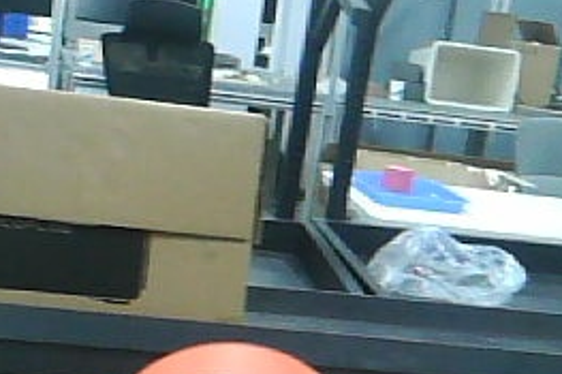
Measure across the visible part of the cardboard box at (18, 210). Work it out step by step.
Real span ≈ 20.2 cm
Opposite edges: (9, 300), (32, 90)
Span in pixels = sqrt((32 - 9)^2 + (300 - 90)^2) = 211 px
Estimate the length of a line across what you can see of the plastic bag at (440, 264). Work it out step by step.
Real span ≈ 24.3 cm
Opposite edges: (374, 255), (526, 276)
Span in pixels = sqrt((526 - 374)^2 + (276 - 255)^2) = 153 px
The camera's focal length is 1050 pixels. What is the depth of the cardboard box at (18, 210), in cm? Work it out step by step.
Distance from the camera = focal length * real span / span in pixels = 1050 * 20.2 / 211 = 100.5 cm
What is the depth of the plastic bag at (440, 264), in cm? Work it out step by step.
Distance from the camera = focal length * real span / span in pixels = 1050 * 24.3 / 153 = 166.8 cm
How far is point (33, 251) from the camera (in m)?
1.005
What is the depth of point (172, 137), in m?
1.006
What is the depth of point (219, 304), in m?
1.045
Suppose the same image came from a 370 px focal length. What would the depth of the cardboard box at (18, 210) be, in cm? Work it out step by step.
Distance from the camera = focal length * real span / span in pixels = 370 * 20.2 / 211 = 35.4 cm
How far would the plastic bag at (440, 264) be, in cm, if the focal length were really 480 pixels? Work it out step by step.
Distance from the camera = focal length * real span / span in pixels = 480 * 24.3 / 153 = 76.2 cm
